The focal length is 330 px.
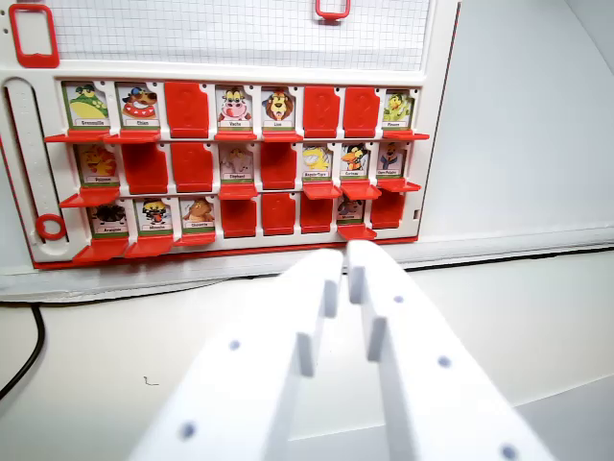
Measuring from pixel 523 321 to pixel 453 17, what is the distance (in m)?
0.268

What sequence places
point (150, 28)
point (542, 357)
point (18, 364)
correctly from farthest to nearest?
point (542, 357), point (18, 364), point (150, 28)

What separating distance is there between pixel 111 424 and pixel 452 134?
0.364 m

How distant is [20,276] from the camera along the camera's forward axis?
248 mm

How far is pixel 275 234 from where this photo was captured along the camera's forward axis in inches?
10.81

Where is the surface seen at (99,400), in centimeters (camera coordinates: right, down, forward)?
(-14.7, 12.9, 23.5)

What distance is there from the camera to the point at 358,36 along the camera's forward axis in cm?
23.4

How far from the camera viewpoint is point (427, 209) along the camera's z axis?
31.7 cm

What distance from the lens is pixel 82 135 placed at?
0.213 m

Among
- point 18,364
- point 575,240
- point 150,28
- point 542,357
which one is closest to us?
point 150,28

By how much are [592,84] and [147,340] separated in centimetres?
48.2

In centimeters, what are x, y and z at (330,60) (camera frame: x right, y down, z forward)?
(1.6, -11.1, 23.6)

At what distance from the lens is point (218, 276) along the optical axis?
0.273 meters

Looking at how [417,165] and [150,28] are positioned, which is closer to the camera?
[150,28]

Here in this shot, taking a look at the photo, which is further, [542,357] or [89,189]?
[542,357]

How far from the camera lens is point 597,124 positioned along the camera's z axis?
13.62 inches

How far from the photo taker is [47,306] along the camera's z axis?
254 millimetres

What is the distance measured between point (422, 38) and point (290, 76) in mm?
101

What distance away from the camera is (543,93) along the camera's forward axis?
32.8 cm

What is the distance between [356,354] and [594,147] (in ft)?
1.080

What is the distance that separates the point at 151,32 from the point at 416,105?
192mm

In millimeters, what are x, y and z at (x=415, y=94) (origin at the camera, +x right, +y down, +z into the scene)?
(83, -95, 256)

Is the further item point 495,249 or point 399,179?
point 495,249
